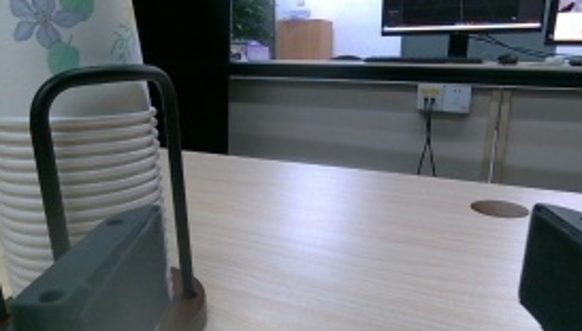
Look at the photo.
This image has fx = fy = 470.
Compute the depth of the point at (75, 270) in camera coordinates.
~0.07 metres
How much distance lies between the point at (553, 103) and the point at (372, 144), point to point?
~0.58 metres
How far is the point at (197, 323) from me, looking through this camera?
~0.23 metres
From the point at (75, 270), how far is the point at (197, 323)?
~0.17 metres
